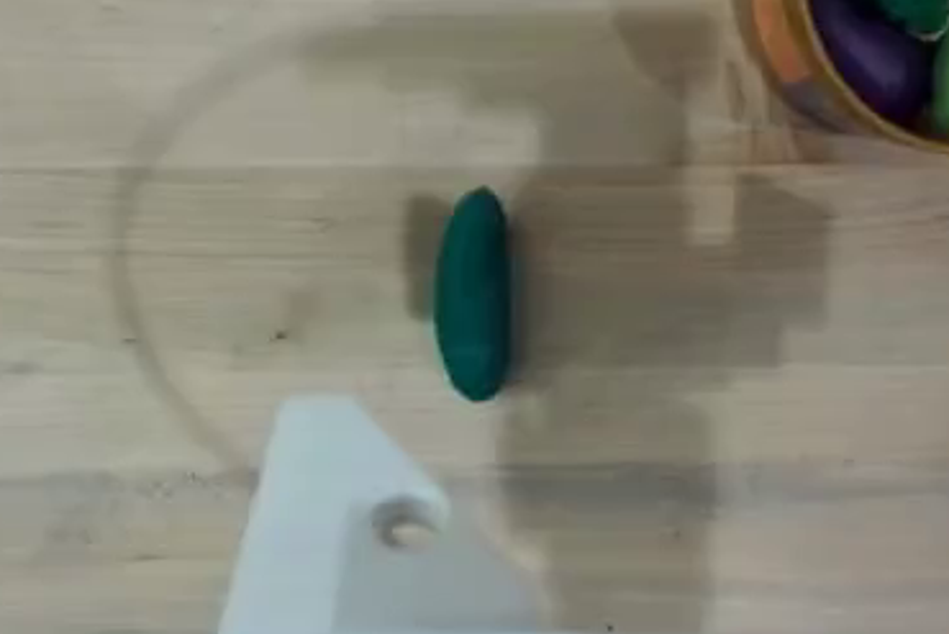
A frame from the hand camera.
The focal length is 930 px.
(1) More than 1.6 centimetres wide: is that true of the dark green oval vegetable?
Solution: Yes.
(2) Along the viewing direction, how far away is the dark green oval vegetable? Reply in plain English.
Solution: From where the picture was taken, the dark green oval vegetable is about 39 centimetres away.
(3) How long is the dark green oval vegetable in reality? Reply in plain English.
Solution: The physical length of the dark green oval vegetable comes to roughly 9 centimetres.
